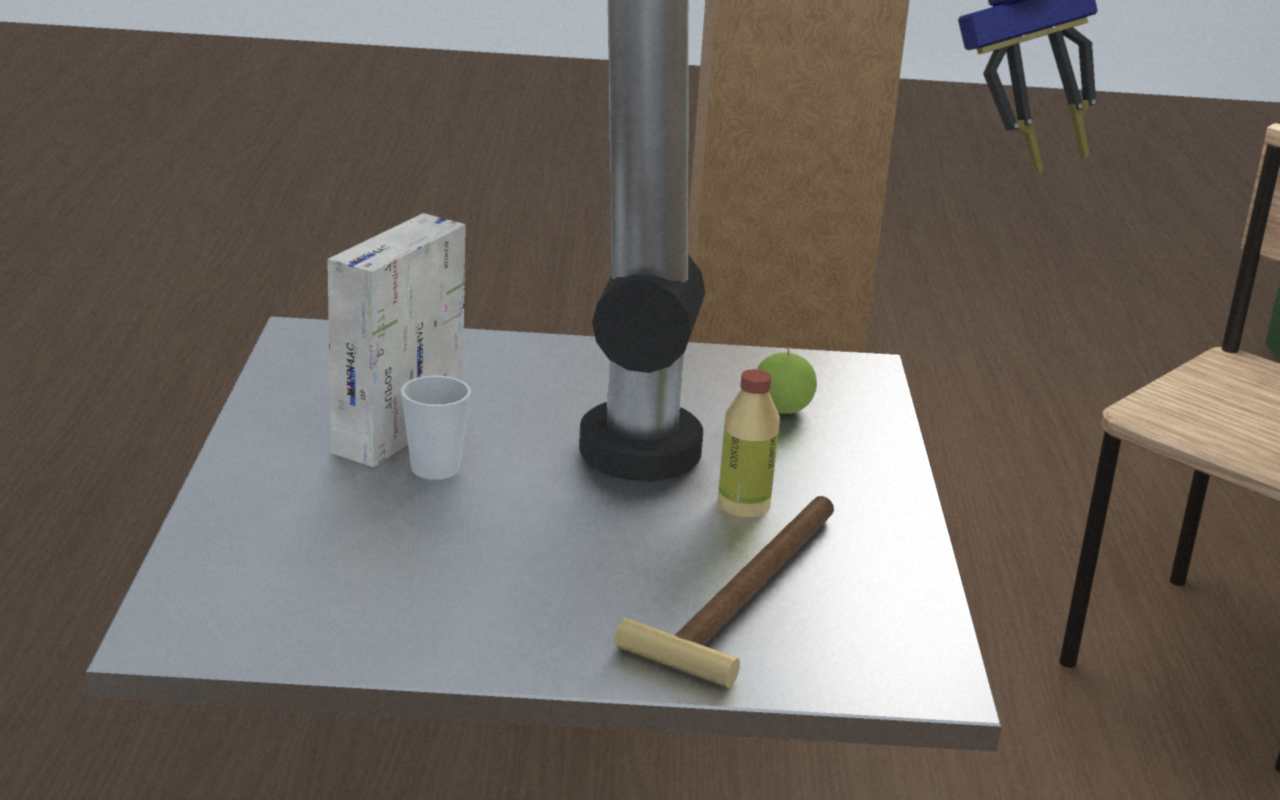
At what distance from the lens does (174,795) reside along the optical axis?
8.222 feet

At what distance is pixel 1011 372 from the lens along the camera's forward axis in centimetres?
397.5

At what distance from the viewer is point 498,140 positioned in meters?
5.248

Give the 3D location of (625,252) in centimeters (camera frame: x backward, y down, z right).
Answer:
(-177.2, -14.7, -1.4)

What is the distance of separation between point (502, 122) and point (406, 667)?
4.037m

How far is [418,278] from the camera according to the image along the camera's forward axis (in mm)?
1820

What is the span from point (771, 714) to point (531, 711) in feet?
0.667

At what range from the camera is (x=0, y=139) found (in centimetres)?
499.0

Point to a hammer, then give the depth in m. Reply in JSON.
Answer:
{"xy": [722, 607], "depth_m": 1.595}

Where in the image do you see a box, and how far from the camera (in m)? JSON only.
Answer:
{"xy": [392, 329], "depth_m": 1.802}

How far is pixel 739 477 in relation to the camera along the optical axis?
1.774 meters

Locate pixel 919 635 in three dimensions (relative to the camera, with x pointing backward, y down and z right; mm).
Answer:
(-1616, 215, 255)

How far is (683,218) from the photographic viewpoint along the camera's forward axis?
1768 millimetres

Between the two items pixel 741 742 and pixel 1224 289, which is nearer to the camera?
pixel 741 742

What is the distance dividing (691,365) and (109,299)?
2.317 m

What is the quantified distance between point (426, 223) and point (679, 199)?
0.288 m

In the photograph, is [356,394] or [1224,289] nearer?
[356,394]

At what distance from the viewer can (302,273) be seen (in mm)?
4246

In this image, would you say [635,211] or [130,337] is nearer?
[635,211]
